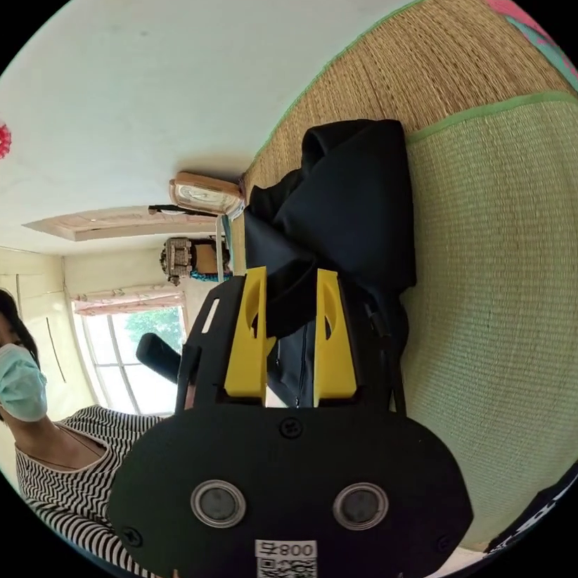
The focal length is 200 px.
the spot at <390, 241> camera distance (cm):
21
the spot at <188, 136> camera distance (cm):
47
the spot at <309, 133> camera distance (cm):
24
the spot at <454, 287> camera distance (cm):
18
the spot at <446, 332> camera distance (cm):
19
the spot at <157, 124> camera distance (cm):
37
